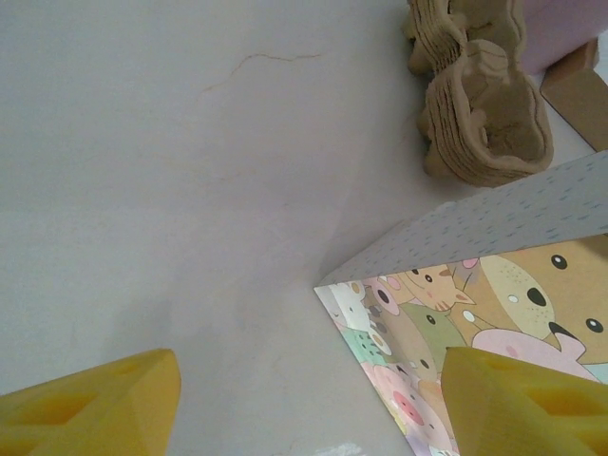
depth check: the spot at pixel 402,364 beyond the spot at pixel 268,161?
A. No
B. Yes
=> A.
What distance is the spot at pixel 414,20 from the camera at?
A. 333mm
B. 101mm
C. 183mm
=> A.
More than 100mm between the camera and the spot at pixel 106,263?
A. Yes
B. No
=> A.
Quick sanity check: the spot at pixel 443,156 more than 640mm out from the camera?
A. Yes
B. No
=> B.
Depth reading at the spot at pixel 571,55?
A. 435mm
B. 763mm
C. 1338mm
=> A.
